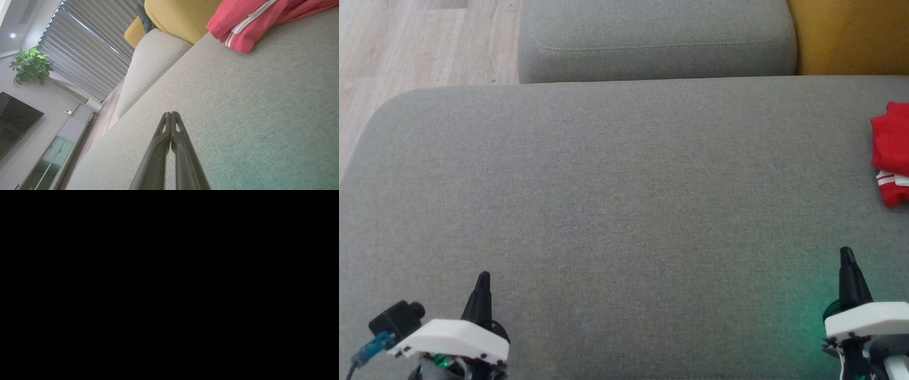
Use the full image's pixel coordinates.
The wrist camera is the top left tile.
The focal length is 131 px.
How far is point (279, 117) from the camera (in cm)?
12.5
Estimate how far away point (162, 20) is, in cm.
101.6
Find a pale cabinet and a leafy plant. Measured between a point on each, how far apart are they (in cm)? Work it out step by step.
Pale cabinet: at (52, 147), depth: about 200.9 cm
Leafy plant: at (30, 64), depth: about 256.0 cm
Offset in the image plane: about 184.2 cm
Depth offset = 256.0 - 200.9 = 55.1 cm
Total distance = sqrt(offset in the image plane^2 + depth offset^2) = sqrt(184.2^2 + 55.1^2) = 192.3 cm
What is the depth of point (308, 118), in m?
0.109
